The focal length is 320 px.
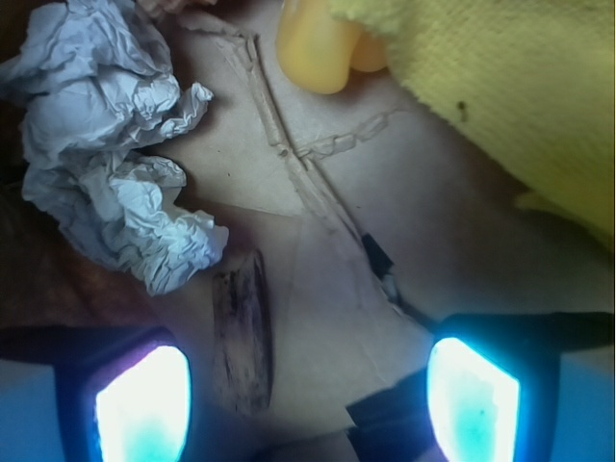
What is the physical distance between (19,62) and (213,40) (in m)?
0.053

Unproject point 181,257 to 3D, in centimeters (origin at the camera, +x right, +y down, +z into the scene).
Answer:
(-3.3, 0.7, 9.3)

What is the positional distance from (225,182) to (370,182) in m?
0.048

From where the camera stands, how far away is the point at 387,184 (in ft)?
0.316

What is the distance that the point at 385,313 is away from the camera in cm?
10.7

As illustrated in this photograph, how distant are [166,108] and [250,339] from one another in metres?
0.077

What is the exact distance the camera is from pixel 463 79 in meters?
0.070

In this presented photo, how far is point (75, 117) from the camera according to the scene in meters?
0.078

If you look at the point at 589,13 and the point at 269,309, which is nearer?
the point at 589,13

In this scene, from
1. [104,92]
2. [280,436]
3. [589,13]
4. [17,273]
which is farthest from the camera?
[280,436]

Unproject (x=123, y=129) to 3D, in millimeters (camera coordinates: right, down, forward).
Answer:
(-47, -29, 86)

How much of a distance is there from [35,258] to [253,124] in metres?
0.092

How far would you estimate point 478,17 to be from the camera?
64 mm

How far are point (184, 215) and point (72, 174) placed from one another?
4.0 centimetres

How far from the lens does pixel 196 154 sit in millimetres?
109

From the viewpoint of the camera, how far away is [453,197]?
9.3 cm

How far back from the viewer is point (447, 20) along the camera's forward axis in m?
0.066

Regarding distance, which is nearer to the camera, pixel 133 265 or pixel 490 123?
pixel 490 123

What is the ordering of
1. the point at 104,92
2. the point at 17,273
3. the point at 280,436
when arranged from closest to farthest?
the point at 104,92, the point at 17,273, the point at 280,436

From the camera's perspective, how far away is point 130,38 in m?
0.072

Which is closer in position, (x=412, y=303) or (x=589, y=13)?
(x=589, y=13)

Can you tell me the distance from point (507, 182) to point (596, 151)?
2.7 centimetres

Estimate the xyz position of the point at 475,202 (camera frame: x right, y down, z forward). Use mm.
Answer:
(54, -10, 91)
